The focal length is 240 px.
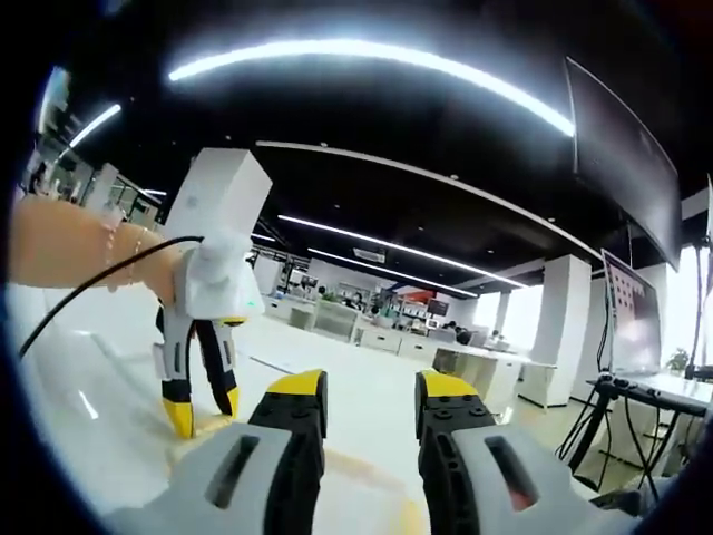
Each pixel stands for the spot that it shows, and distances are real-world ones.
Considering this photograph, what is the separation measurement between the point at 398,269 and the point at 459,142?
118.06 inches

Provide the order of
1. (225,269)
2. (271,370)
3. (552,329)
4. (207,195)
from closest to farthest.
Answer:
1. (225,269)
2. (271,370)
3. (207,195)
4. (552,329)

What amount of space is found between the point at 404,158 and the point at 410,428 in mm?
2782

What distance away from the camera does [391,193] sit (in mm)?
3327

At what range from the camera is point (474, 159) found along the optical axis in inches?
87.76

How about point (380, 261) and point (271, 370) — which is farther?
point (380, 261)

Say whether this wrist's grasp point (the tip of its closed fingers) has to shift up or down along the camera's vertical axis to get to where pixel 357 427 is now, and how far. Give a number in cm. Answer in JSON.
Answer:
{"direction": "down", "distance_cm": 17.4}

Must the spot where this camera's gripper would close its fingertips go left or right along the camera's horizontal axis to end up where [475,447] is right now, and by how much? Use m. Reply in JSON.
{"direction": "right", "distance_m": 0.020}

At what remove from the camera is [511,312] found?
187.47 inches

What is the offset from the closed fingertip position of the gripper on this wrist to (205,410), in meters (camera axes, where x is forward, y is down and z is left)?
(0.061, 0.108, 0.204)

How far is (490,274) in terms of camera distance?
4634 mm

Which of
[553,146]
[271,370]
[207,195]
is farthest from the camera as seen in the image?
[207,195]

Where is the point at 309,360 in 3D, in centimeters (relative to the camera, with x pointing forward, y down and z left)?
(59.0, 24.0, 16.5)

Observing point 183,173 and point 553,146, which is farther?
point 183,173

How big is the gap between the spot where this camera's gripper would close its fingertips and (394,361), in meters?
0.858

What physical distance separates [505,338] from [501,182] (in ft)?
12.459

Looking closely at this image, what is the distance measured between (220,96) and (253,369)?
317.6cm

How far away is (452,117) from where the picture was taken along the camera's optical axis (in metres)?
1.792

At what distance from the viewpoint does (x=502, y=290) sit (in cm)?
486.4

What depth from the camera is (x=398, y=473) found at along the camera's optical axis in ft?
0.624

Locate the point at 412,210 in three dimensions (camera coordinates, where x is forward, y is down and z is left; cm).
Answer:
(360.0, -97.5, -67.4)

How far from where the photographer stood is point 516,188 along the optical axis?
93.72 inches

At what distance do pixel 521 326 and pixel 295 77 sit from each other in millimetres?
5790

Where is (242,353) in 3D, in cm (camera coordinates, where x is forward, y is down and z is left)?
(44.4, 18.2, 28.3)

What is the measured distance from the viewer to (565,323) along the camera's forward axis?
2.762 meters

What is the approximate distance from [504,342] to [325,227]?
15.217ft

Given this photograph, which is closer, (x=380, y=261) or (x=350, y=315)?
(x=350, y=315)
